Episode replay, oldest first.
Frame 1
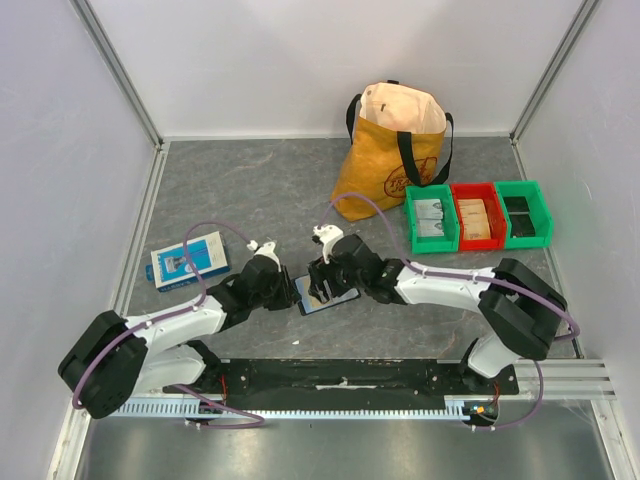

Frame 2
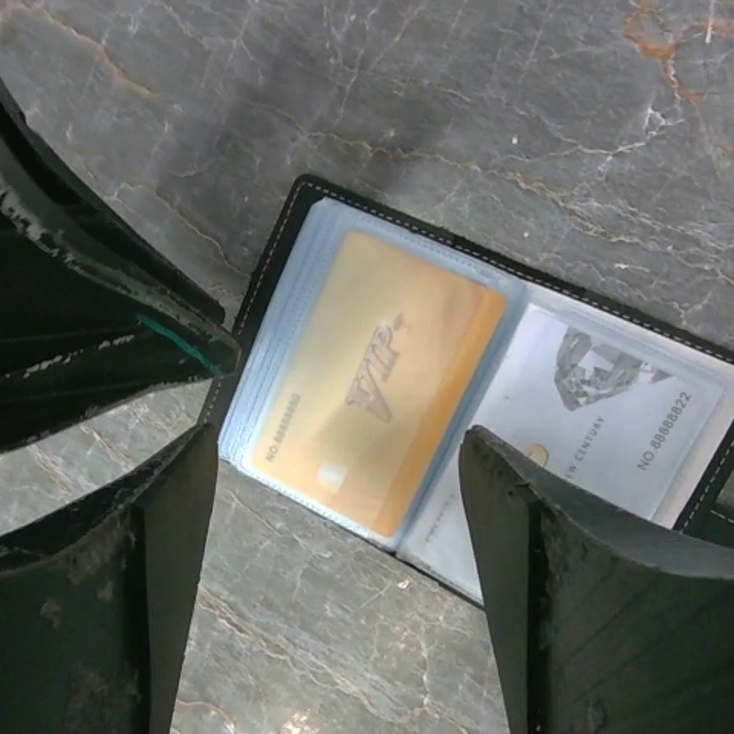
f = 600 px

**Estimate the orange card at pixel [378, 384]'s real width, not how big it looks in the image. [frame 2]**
2.2 inches

